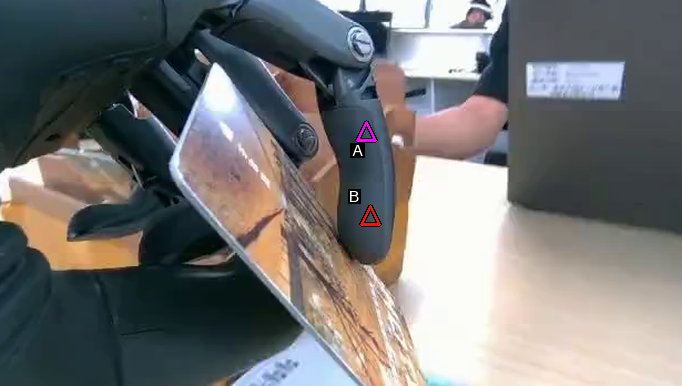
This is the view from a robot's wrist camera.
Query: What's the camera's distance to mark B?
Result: 5.6 inches
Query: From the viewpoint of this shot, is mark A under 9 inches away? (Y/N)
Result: Y
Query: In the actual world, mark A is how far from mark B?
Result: 1.0 inches
